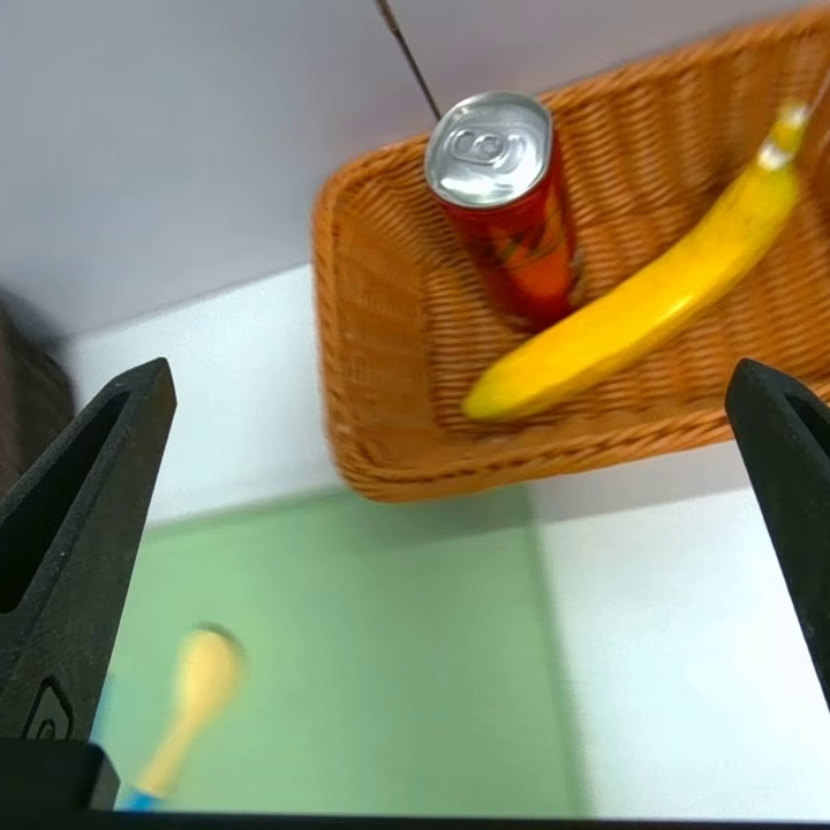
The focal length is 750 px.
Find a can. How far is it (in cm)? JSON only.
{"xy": [496, 176], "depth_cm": 31.2}
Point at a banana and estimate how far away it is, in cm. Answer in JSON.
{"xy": [567, 359], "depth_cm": 38.4}
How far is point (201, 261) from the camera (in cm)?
50.8
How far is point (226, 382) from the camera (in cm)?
52.5
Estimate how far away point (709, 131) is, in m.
0.391
